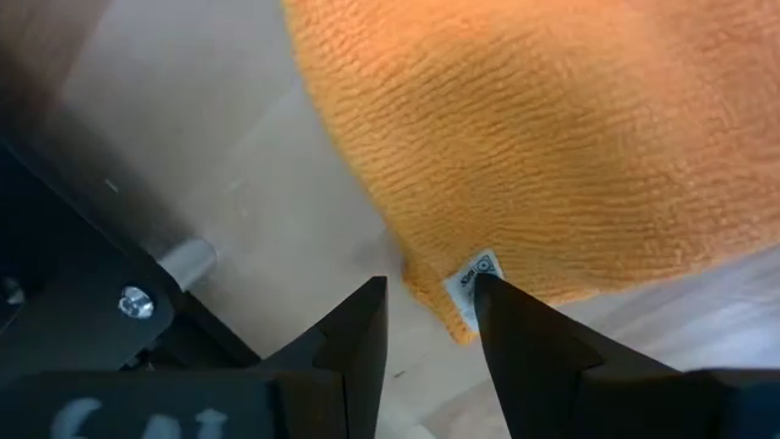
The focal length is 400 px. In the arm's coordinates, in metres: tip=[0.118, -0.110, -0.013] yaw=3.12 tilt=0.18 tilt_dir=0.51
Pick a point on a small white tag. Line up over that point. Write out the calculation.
Small white tag: at (483, 264)
Spot straight below the gripper: (430, 286)
Offset right in the picture ≈ 0.014 m
Offset up in the picture ≈ 0.009 m
Picture right, in the arm's axes = (cos(yaw), sin(yaw)) = (cos(3.12), sin(3.12)) = (-1.000, 0.022)
Picture up, in the arm's axes = (-sin(yaw), cos(yaw)) = (-0.022, -1.000)
Move = offset right × picture right + offset up × picture up = 0.014 × (-1.000, 0.022) + 0.009 × (-0.022, -1.000) = (-0.014, -0.009) m
Target = tip + move = (0.118, -0.110) + (-0.014, -0.009) = (0.104, -0.119) m
Distance to move = √((-0.014)² + (-0.009)²) = 0.017 m
Lined up before moving (within 0.02 m)? 0.017 < 0.02, so yes
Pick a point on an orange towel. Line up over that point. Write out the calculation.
Orange towel: at (553, 127)
Spot straight below the gripper: (430, 286)
Offset right in the picture ≈ 0.026 m
Offset up in the picture ≈ 0.047 m
Picture right, in the arm's axes = (cos(yaw), sin(yaw)) = (cos(3.12), sin(3.12)) = (-1.000, 0.022)
Picture up, in the arm's axes = (-sin(yaw), cos(yaw)) = (-0.022, -1.000)
Move = offset right × picture right + offset up × picture up = 0.026 × (-1.000, 0.022) + 0.047 × (-0.022, -1.000) = (-0.027, -0.046) m
Target = tip + move = (0.118, -0.110) + (-0.027, -0.046) = (0.091, -0.156) m
Distance to move = √((-0.027)² + (-0.046)²) = 0.053 m
Lined up before moving (within 0.02 m)? 0.053 ≥ 0.02, so no
